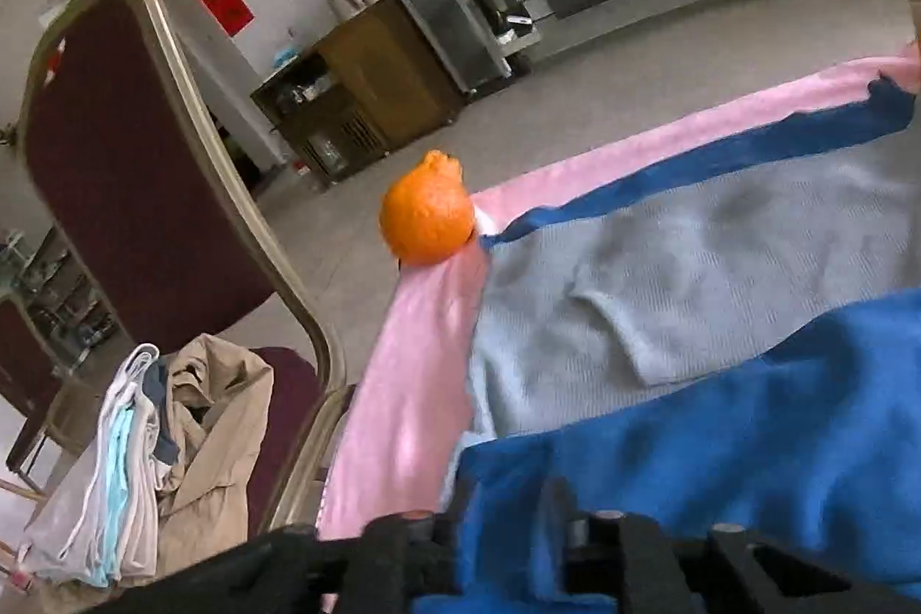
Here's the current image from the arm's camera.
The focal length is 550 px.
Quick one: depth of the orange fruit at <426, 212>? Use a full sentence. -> The camera depth at the orange fruit at <426, 212> is 0.491 m.
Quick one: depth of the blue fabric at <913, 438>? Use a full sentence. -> The camera depth at the blue fabric at <913, 438> is 0.184 m.
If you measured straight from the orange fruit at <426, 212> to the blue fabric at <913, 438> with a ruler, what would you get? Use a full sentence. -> The distance of the orange fruit at <426, 212> from the blue fabric at <913, 438> is about 0.431 m.
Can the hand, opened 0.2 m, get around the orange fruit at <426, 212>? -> Yes.
